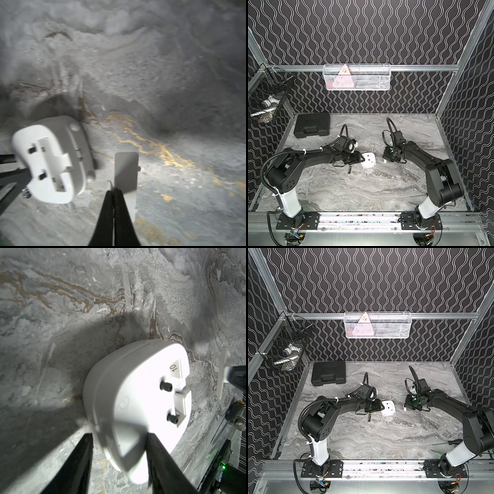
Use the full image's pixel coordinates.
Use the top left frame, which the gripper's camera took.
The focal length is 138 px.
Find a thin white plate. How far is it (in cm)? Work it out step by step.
Pixel: (125, 168)
Opposite edges: (114, 186), (136, 187)
Span in the image = sqrt((136 - 114)^2 + (187 - 186)^2) = 22 px
Real span ≈ 1.5 cm
Distance from the camera = focal length * real span / span in the image = 138 * 1.5 / 22 = 9.4 cm
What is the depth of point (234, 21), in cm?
9.3
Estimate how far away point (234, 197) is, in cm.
11.4
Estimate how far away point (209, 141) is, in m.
0.115
